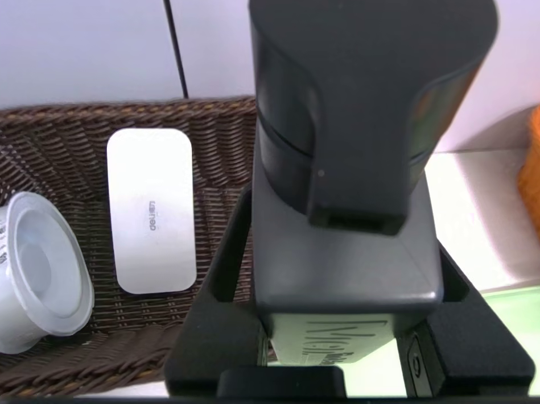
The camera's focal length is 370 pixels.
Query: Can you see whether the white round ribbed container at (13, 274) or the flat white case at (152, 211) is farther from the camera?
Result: The flat white case.
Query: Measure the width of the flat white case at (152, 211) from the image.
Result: 6.1 centimetres.
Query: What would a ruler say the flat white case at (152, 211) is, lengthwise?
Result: 13.1 centimetres.
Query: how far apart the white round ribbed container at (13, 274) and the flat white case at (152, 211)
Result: 9.4 centimetres.
